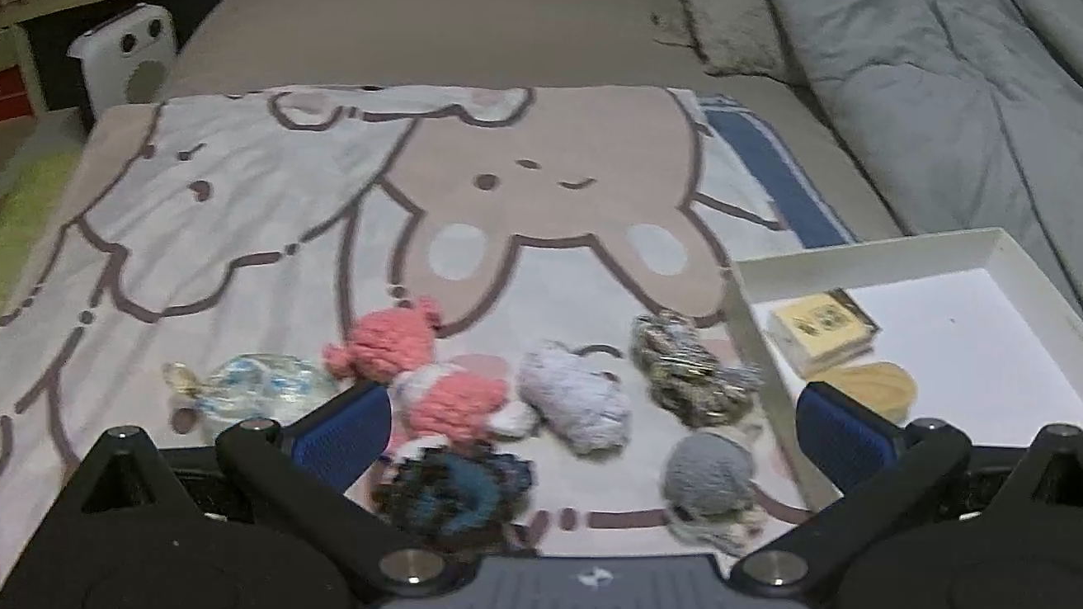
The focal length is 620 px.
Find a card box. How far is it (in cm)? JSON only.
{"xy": [822, 326], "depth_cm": 43.6}
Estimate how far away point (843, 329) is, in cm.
43.6
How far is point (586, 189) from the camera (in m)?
0.575
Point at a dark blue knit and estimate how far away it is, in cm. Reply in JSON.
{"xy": [451, 492], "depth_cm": 29.1}
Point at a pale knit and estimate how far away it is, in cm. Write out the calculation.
Position in the image: (575, 388)
Opposite edges: (533, 348), (624, 446)
Span in pixels = √((624 − 533)² + (446 − 348)²) = 134 px
Real span ≈ 8.5 cm
Depth = focal length × real span / span in pixels = 620 × 8.5 / 134 = 39.3 cm
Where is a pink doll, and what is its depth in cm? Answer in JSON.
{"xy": [422, 375], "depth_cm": 34.9}
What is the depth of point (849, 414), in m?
0.115
